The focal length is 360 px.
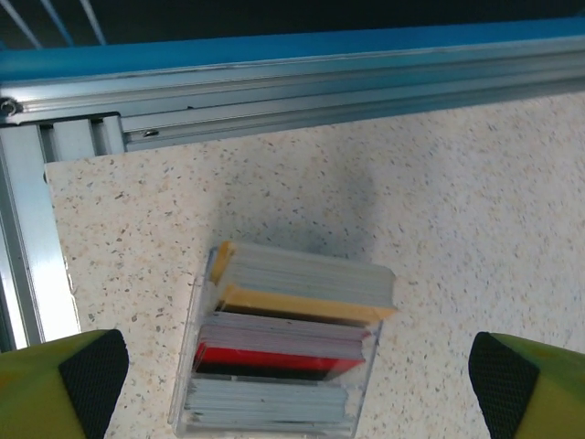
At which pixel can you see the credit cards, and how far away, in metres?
[292, 302], 0.169 metres

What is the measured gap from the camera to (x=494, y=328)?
29.4 centimetres

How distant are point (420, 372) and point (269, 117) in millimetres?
225

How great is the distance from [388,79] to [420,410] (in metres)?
0.263

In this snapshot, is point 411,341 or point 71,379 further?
point 411,341

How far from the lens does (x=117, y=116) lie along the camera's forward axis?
0.777 feet

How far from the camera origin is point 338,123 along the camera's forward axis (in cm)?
27.1

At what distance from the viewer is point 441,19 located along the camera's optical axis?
0.302 m

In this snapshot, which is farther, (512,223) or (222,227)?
(512,223)

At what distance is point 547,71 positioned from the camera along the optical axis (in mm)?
338

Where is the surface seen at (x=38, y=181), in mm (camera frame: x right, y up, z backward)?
(-158, 23, -220)

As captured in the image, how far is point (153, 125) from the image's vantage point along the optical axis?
24.1 centimetres

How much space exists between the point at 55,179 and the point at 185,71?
4.35 inches

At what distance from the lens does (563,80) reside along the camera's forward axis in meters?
0.343

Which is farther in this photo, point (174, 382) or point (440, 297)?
point (440, 297)

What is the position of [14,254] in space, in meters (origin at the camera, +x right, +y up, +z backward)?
(-0.166, -0.021, -0.210)

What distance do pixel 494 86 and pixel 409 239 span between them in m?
0.169

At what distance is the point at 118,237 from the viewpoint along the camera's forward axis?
8.63 inches
